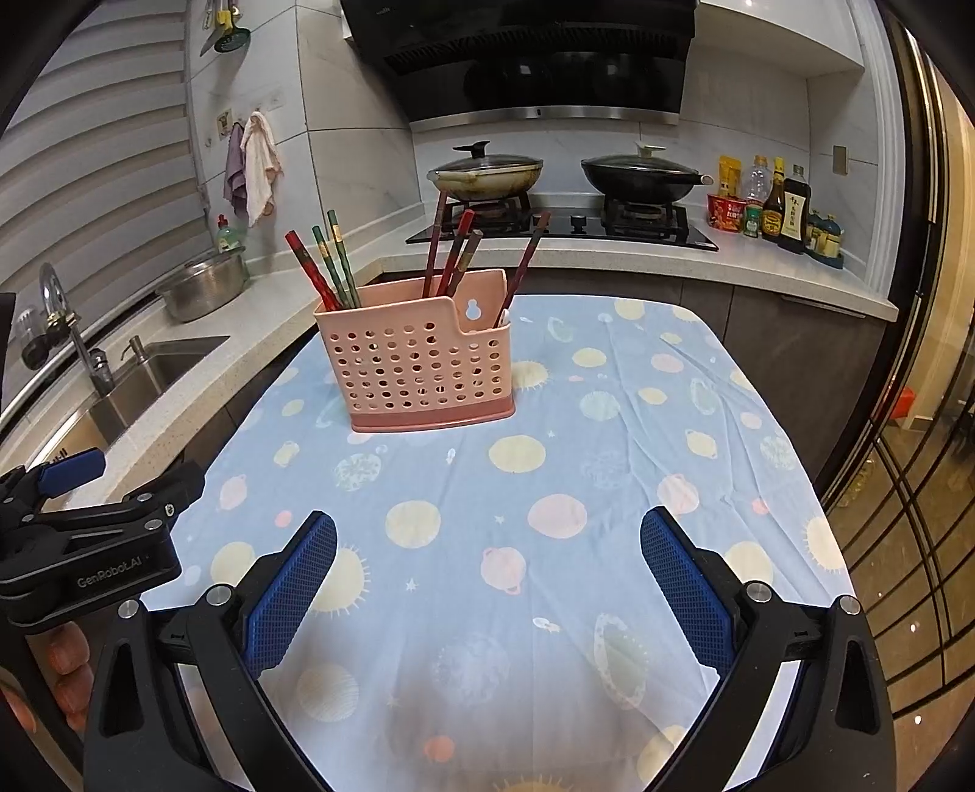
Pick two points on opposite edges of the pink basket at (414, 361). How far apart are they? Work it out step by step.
True size ≈ 16.0 cm
Edges: (407, 280), (427, 429)
Size in pixels = √((427 − 407)² + (429 − 280)²) = 150 px
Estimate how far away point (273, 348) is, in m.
0.539
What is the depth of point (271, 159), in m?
0.668
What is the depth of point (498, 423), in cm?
40.4
